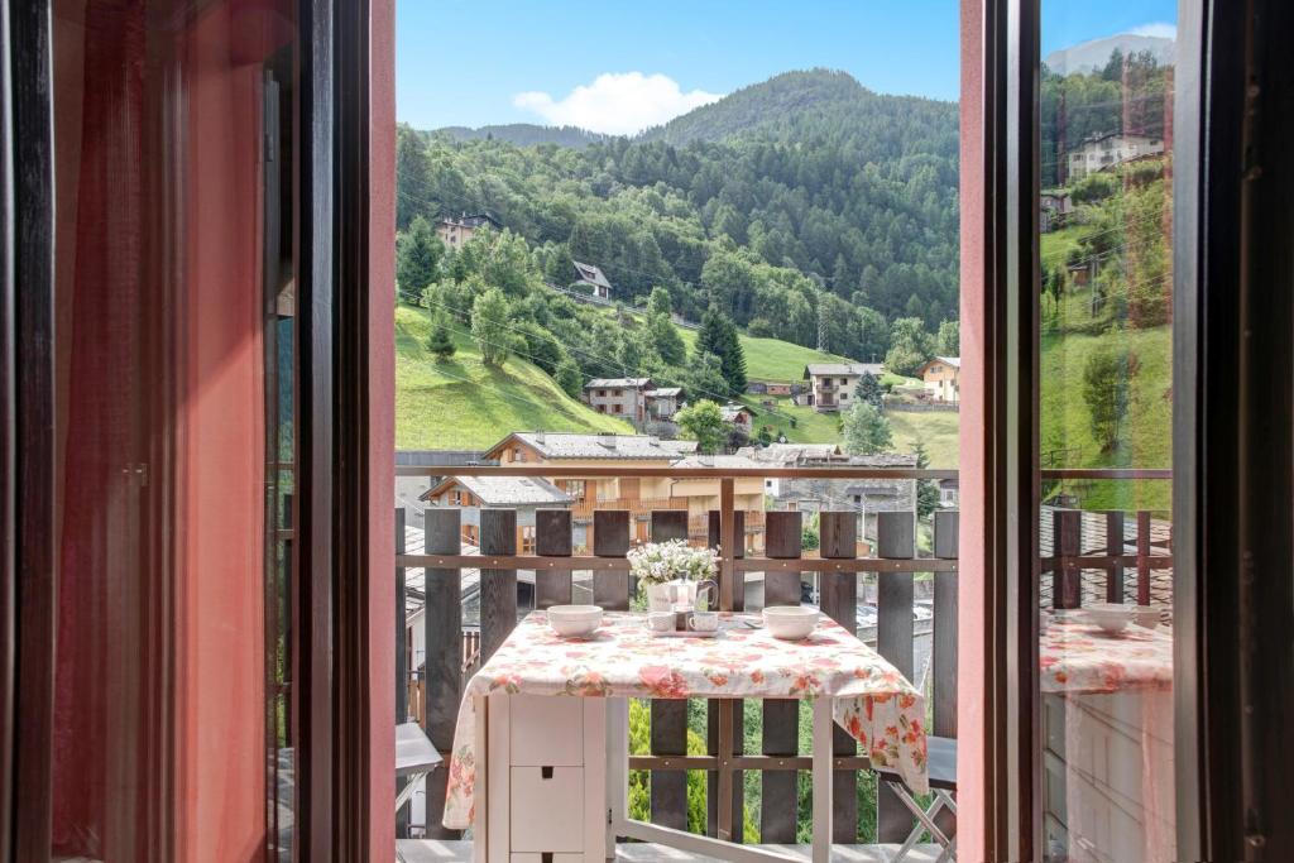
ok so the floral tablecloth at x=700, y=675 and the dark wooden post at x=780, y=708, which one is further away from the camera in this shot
The dark wooden post.
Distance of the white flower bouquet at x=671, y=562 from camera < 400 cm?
Yes.
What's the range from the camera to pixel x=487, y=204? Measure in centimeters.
349.6 cm.
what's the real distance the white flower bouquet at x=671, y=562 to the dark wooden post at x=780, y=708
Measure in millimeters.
592 mm.
